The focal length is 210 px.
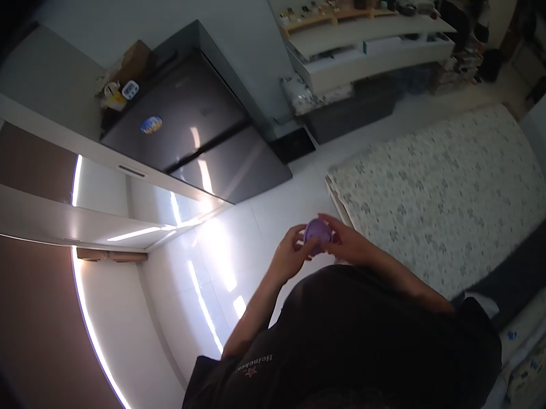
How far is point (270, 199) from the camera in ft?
5.41

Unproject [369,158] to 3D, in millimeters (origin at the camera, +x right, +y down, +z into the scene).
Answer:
(450, -220, 900)

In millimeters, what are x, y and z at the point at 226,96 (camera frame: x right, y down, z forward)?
(-190, -434, 748)

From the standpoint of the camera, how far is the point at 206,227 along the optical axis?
1.74 meters

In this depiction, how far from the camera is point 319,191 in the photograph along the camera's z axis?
1562 millimetres

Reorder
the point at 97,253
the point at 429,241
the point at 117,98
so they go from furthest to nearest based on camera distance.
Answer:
the point at 97,253 → the point at 429,241 → the point at 117,98

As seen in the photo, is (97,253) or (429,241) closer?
(429,241)

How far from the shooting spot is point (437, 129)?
810 mm

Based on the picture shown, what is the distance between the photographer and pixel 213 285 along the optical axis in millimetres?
1617

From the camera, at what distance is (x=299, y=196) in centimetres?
159.8

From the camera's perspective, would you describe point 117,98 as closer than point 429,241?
Yes

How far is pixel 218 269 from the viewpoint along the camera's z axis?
5.358 feet

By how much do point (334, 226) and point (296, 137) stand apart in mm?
1281

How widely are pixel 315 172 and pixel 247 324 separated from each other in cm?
135.7

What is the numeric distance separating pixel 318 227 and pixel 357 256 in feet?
0.35

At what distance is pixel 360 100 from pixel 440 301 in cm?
142.9

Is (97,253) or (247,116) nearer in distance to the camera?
(247,116)

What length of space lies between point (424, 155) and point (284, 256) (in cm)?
88.1

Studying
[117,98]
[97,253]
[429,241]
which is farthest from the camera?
[97,253]

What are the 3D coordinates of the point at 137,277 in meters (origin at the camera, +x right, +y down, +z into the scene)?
(-1.445, 0.743, 1.783)

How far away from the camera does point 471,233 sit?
0.65 metres

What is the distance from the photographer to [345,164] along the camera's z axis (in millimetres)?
950

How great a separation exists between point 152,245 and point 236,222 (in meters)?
0.87
